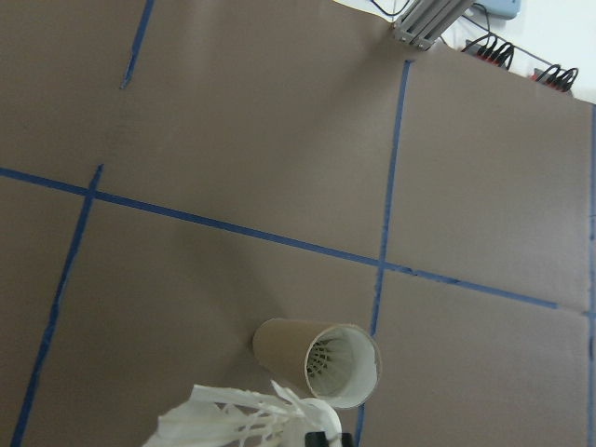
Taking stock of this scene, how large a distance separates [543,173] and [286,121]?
17.60 inches

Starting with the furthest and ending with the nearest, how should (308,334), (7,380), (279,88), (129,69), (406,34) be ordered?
(406,34), (279,88), (129,69), (7,380), (308,334)

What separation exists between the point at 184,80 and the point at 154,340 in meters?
0.345

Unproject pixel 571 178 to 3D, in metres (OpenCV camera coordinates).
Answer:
(0.470, -0.092, 0.750)

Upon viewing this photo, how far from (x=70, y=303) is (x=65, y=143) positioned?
19.6cm

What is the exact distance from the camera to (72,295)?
513 mm

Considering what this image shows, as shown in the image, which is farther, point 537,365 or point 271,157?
point 537,365

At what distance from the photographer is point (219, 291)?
1.835 ft

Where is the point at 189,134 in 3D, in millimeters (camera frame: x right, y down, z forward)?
(-144, -130, 585)

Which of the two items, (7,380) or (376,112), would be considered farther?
(376,112)

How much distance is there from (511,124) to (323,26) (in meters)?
0.354

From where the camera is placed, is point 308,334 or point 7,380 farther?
point 7,380

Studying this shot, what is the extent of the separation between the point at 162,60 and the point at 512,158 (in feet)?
1.857

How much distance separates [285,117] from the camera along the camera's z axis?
2.059ft

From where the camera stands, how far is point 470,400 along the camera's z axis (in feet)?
2.044

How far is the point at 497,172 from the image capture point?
0.711m

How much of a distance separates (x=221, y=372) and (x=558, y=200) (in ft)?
1.997

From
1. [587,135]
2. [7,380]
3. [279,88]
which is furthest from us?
[587,135]

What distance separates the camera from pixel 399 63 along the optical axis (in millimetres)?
698

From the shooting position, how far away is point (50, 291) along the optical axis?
50.8cm

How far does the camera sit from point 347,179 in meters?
0.637

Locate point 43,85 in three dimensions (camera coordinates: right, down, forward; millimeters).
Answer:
(-317, -183, 545)

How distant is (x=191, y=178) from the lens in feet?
1.889
